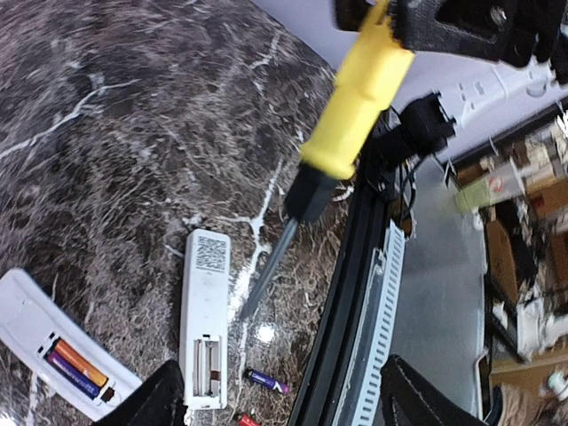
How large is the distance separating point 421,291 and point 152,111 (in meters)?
0.46

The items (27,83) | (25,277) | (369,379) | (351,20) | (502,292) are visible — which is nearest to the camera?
(351,20)

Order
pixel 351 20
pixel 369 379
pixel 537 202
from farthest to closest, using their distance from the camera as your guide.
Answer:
pixel 537 202, pixel 369 379, pixel 351 20

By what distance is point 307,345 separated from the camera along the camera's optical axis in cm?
29.4

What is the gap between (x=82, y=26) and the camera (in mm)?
266

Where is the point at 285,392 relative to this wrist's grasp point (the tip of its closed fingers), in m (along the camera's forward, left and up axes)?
(0.163, -0.006, -0.115)

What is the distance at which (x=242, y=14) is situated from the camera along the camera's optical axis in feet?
1.49

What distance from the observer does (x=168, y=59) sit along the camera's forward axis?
32.3 cm

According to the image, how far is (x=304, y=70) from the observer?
48.6 cm

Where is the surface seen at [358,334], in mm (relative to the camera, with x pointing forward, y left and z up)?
(336, -98, -143)

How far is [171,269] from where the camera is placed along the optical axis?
24.6 cm

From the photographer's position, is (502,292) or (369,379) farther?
(502,292)

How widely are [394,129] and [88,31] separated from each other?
472mm

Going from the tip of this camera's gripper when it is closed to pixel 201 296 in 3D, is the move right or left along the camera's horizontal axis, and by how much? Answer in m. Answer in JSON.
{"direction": "left", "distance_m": 0.062}

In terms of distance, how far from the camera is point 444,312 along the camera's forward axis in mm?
471

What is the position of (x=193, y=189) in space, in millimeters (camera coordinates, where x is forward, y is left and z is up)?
(285, 80, 24)

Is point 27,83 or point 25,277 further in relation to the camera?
point 27,83

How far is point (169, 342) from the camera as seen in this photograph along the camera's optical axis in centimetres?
22.1

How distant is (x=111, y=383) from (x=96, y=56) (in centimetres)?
32.0

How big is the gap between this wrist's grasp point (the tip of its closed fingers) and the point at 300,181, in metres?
0.06

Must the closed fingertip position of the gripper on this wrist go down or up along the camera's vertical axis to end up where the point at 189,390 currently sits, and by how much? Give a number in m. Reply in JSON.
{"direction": "down", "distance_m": 0.077}

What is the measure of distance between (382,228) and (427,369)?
237 millimetres

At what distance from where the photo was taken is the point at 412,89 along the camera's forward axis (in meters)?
0.61

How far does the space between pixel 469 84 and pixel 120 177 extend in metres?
0.47

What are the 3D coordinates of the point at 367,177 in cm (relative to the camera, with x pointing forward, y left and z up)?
(45.4, -14.1, 5.6)

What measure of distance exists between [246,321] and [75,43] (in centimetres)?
35.2

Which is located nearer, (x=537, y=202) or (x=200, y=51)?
(x=200, y=51)
